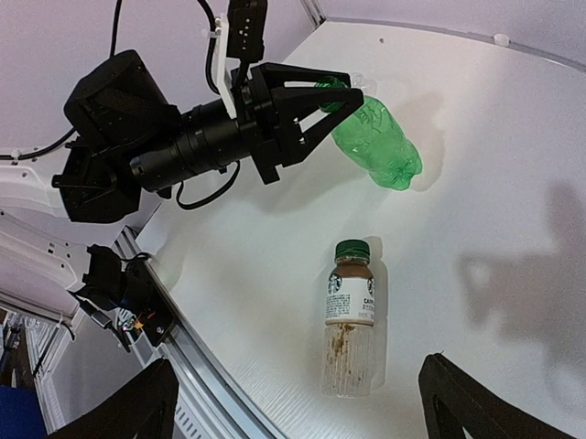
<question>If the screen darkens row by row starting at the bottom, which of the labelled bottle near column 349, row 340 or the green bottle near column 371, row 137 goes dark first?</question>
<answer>the labelled bottle</answer>
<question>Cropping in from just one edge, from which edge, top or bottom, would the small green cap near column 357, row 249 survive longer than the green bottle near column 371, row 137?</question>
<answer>top</answer>
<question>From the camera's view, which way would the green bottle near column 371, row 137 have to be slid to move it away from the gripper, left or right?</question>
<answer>right</answer>
